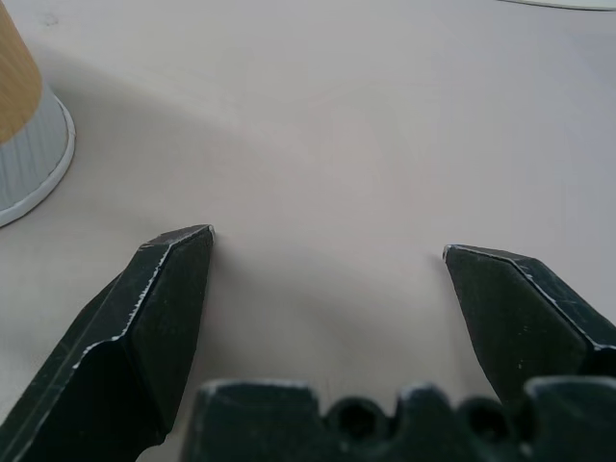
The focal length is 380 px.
Prompt: Measure point (184, 367) to point (212, 261), straight line. I need it in inches. Number only.
Response: 1.3

Prompt: Which is more close to camera, point (212, 261) or point (561, 323)?
Response: point (561, 323)

Prompt: Point (164, 420) — depth? I need it in inches. Number only.
Response: 2.5

Prompt: is point (309, 243) more distant from the lens than point (184, 367)
True or false?
Response: true

Prompt: How far does the camera sit from point (244, 344)? I need it in inches. Number only.
Response: 3.6

